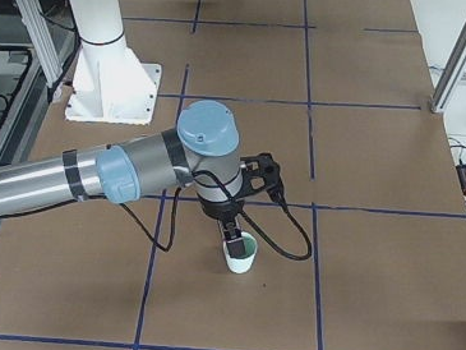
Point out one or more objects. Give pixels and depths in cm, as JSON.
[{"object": "white mounting column", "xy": [107, 82], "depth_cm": 136.0}]
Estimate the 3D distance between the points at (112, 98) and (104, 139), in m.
0.135
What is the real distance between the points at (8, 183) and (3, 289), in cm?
48.2
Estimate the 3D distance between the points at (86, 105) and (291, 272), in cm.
81.0
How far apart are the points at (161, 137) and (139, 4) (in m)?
1.367
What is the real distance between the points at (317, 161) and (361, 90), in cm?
34.9
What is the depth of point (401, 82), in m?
1.525
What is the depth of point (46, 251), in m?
1.159
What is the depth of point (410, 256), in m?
1.156
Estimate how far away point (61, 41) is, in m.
1.377
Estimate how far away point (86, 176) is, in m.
0.727
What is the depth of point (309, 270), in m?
1.130
